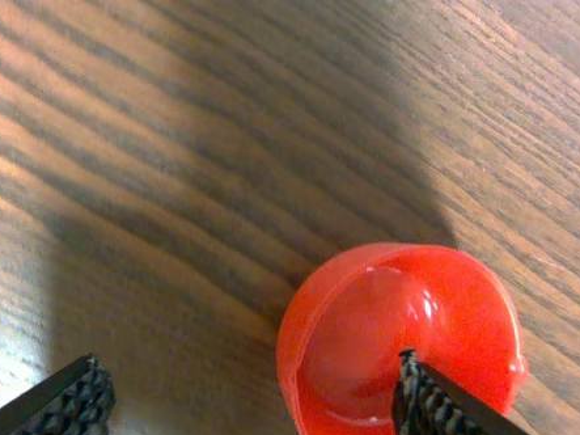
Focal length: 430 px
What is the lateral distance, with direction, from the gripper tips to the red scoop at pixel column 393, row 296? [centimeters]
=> Right by 4.3 cm
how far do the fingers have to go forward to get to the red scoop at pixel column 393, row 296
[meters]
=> About 0.037 m
